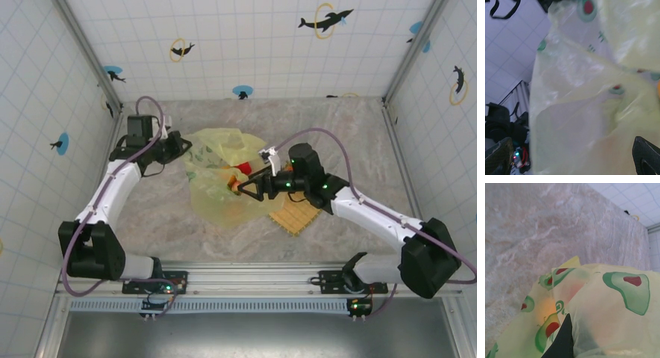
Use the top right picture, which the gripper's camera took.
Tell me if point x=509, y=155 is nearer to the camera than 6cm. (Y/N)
N.
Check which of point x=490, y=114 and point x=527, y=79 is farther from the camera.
point x=527, y=79
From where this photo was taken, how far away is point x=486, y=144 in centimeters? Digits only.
60.0
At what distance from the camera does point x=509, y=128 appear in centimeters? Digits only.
38.9
